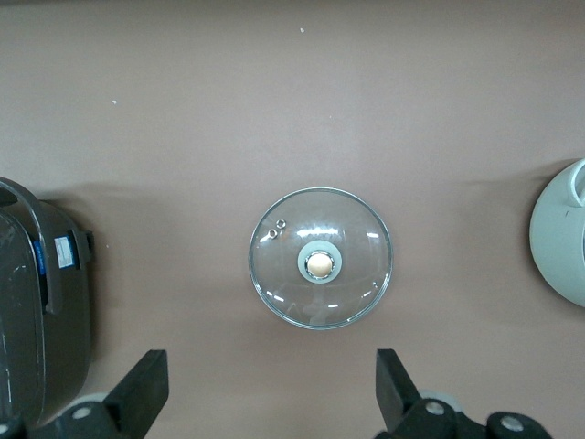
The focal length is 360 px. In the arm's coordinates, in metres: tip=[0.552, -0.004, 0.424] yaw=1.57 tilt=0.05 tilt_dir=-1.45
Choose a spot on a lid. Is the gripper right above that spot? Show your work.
Lid: pixel (320, 256)
Where the gripper would land: (303, 236)
Error right in the picture ≈ 0.027 m
Error up in the picture ≈ -0.025 m
Picture right, in the arm's axes = (cos(yaw), sin(yaw)) = (cos(1.57), sin(1.57)) = (0.001, 1.000)
Picture up, in the arm's axes = (-sin(yaw), cos(yaw)) = (-1.000, 0.001)
Move = error right × picture right + error up × picture up = 0.027 × (0.001, 1.000) + (-0.025) × (-1.000, 0.001) = (0.025, 0.027) m
New position = tip + move = (0.552, -0.004) + (0.025, 0.027) = (0.577, 0.023) m
Length of the move = √(0.025² + 0.027²) = 0.037 m
Lined up (within 0.02 m)? 0.037 ≥ 0.02, so no
